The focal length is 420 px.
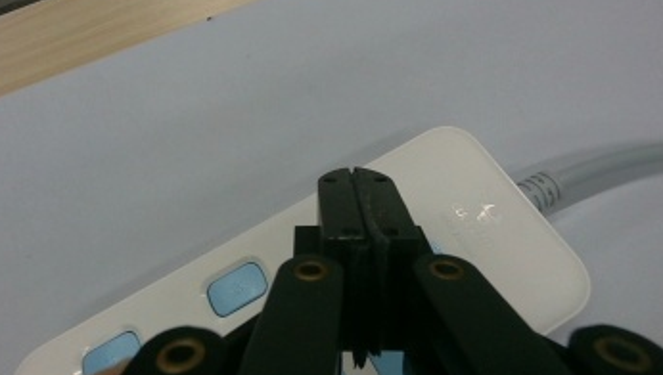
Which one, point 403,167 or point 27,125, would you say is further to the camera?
point 27,125

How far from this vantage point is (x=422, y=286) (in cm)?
6.9

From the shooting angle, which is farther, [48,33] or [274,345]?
[48,33]

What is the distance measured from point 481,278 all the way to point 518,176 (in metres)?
0.109

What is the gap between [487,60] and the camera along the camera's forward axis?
0.190 meters

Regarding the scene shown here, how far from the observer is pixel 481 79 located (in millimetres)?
186

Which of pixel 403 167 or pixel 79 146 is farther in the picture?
pixel 79 146

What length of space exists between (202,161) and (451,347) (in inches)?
5.79

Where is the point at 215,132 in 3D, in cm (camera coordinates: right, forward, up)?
(-5.3, 18.7, 2.5)

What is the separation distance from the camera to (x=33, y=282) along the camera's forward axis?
0.164 metres

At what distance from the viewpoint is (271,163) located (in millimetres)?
178

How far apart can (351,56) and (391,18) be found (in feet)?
0.101

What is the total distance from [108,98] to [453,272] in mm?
193

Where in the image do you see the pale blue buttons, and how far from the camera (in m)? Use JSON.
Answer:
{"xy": [238, 287], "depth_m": 0.127}

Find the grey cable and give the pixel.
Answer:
(639, 161)

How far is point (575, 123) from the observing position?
17.4 centimetres

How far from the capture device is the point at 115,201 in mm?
177

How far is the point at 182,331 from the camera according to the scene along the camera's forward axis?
61 millimetres

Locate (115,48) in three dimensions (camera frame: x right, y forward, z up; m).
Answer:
(-0.131, 0.245, 0.084)
